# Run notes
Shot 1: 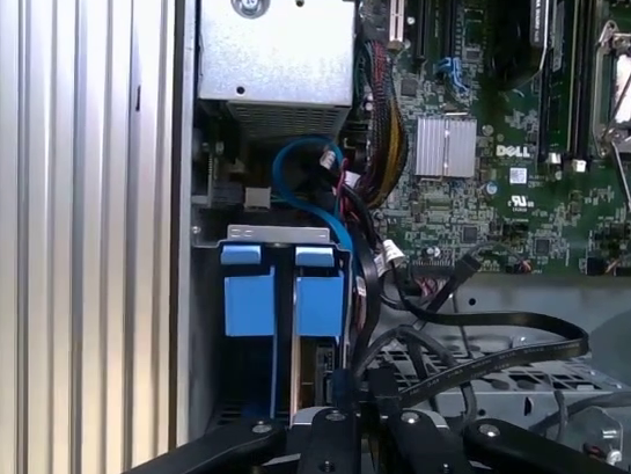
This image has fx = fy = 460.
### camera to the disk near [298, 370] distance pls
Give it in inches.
8.2 in.

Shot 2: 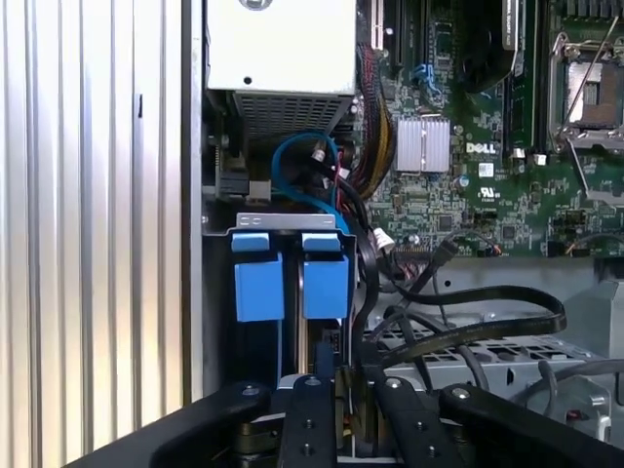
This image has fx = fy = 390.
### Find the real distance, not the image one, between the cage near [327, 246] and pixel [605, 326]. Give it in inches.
8.6 in.

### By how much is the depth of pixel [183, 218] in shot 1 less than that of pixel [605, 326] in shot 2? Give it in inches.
3.0 in.

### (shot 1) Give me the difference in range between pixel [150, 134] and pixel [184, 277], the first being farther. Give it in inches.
6.4 in.

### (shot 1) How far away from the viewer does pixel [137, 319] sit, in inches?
13.8 in.

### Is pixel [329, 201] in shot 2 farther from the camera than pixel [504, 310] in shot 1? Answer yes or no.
No.

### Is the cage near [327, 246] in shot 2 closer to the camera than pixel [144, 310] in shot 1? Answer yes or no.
Yes.

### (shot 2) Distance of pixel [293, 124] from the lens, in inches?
8.2 in.

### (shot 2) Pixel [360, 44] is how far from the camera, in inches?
9.2 in.

